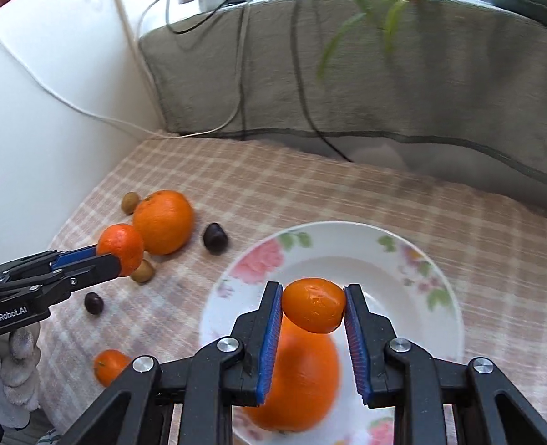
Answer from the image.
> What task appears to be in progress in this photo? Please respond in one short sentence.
Grippers appear to be picking up round orange fruits, with one held over a dish.
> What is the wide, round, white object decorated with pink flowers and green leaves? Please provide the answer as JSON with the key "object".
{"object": "plate"}
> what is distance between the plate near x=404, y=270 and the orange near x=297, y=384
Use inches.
About 4.6 in
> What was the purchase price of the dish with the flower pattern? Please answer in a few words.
The photo cannot show that.
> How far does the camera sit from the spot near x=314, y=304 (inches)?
About 4.2 in
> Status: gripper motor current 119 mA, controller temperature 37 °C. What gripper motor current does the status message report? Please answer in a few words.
119 mA
